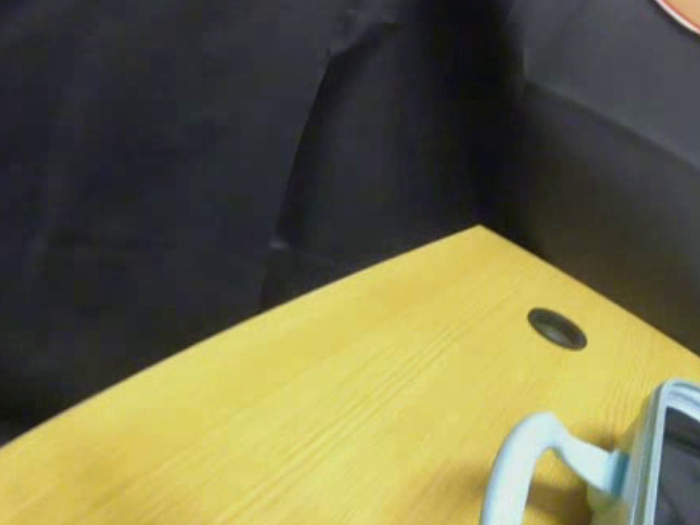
Comparing how far the surface at 137,159 and the surface at 246,276 are from the camera, the farther is the surface at 246,276.
The camera sees the surface at 643,214 at a depth of 45.0 cm.
Measured from the camera, the closer of the surface at 594,313 and the surface at 265,243 is the surface at 594,313.
The surface at 114,199 has a depth from the camera of 48.0 cm.
